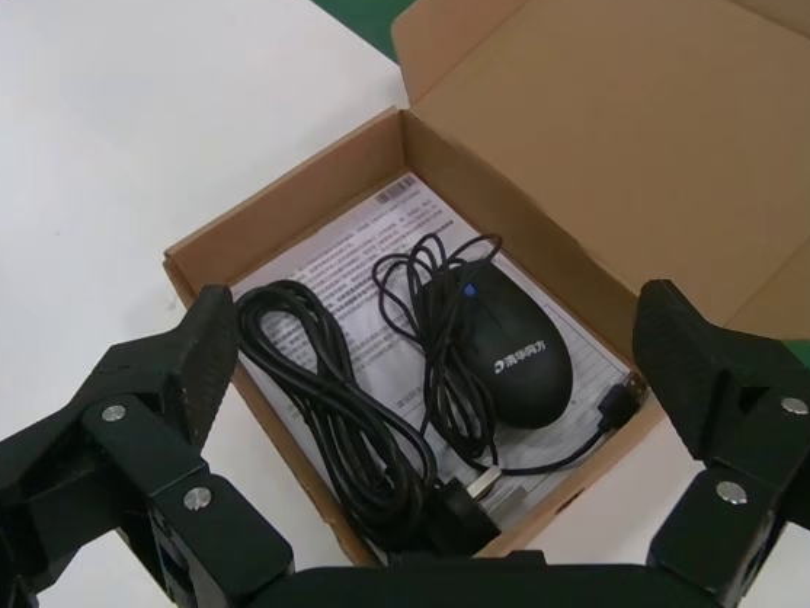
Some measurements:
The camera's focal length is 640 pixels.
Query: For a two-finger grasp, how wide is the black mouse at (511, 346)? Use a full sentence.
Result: The real-world width of the black mouse at (511, 346) is close to 5.1 cm.
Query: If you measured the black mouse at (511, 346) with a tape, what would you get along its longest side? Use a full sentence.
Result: The span of the black mouse at (511, 346) along its longest direction is 9.8 cm.
